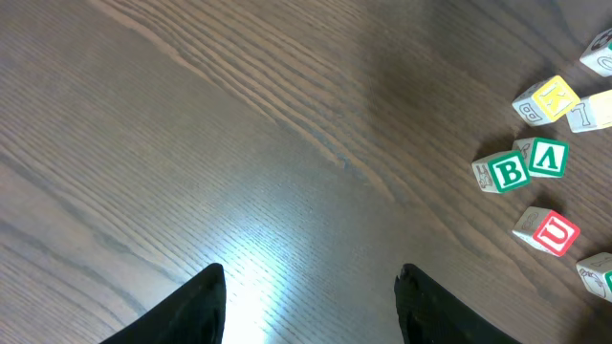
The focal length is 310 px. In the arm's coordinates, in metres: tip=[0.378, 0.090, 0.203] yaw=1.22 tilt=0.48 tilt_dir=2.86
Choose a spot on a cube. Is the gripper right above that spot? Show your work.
Cube: pixel (545, 153)
Spot straight below the gripper: (315, 211)
Offset right in the image: about 0.199 m
Offset up in the image: about 0.056 m
Image right, in the arm's axes = (cos(yaw), sin(yaw)) = (cos(1.22), sin(1.22)) = (0.344, 0.939)
Image up, in the arm's axes = (-sin(yaw), cos(yaw)) = (-0.939, 0.344)
Move = offset right * image right + offset up * image up = 0.199 * (0.344, 0.939) + 0.056 * (-0.939, 0.344) = (0.016, 0.206) m
New position = tip + move = (0.378, 0.090) + (0.016, 0.206) = (0.394, 0.296) m
Distance to move = sqrt(0.016^2 + 0.206^2) = 0.207 m
Lined up (within 0.02 m)? 0.207 >= 0.02, so no
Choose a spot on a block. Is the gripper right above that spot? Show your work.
Block: pixel (545, 229)
Spot straight below the gripper: (315, 211)
Offset right in the image: about 0.200 m
Offset up in the image: about -0.010 m
Image right, in the arm's axes = (cos(yaw), sin(yaw)) = (cos(1.22), sin(1.22)) = (0.344, 0.939)
Image up, in the arm's axes = (-sin(yaw), cos(yaw)) = (-0.939, 0.344)
Move = offset right * image right + offset up * image up = 0.200 * (0.344, 0.939) + (-0.010) * (-0.939, 0.344) = (0.078, 0.184) m
New position = tip + move = (0.378, 0.090) + (0.078, 0.184) = (0.456, 0.274) m
Distance to move = sqrt(0.078^2 + 0.184^2) = 0.200 m
Lined up (within 0.02 m)? 0.200 >= 0.02, so no
